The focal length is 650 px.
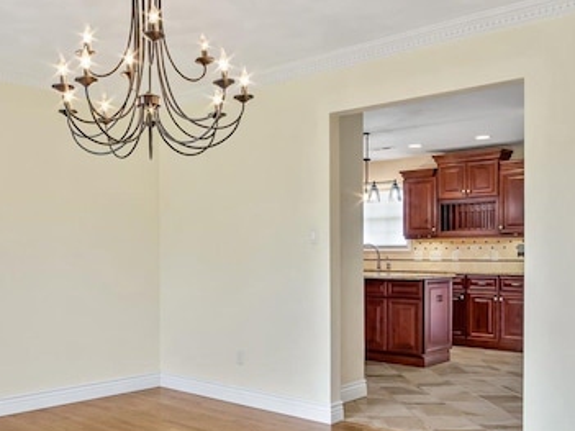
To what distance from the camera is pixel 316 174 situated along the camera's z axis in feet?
16.9

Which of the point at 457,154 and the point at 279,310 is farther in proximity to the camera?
the point at 457,154

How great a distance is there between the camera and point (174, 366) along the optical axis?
6.10 metres

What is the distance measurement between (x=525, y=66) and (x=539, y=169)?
0.64 meters

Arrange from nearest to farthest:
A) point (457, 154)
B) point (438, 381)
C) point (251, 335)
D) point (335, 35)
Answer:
point (335, 35), point (251, 335), point (438, 381), point (457, 154)

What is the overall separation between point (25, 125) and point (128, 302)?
1868mm

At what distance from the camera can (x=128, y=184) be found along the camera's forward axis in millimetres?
6026

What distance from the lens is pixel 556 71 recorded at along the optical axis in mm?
4114

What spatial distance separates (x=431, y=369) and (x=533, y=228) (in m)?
3.41

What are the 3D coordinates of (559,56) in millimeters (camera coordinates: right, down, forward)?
(1565, -922, 4107)

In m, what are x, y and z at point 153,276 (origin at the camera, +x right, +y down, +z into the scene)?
(-1.31, 0.59, 6.19)

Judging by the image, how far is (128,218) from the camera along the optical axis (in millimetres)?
6005

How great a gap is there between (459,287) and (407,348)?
2062mm

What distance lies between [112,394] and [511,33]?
426 centimetres

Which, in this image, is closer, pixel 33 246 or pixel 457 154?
pixel 33 246

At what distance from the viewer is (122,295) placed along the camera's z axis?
5890 millimetres

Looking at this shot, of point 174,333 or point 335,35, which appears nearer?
point 335,35

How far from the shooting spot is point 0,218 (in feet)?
16.4

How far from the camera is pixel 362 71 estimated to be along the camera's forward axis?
16.1ft

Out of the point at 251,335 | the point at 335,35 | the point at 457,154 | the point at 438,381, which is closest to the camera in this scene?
the point at 335,35

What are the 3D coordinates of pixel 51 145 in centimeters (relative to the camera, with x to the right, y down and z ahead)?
(-202, -61, 540)

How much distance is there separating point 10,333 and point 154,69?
7.98ft

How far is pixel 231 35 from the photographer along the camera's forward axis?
4.42 metres
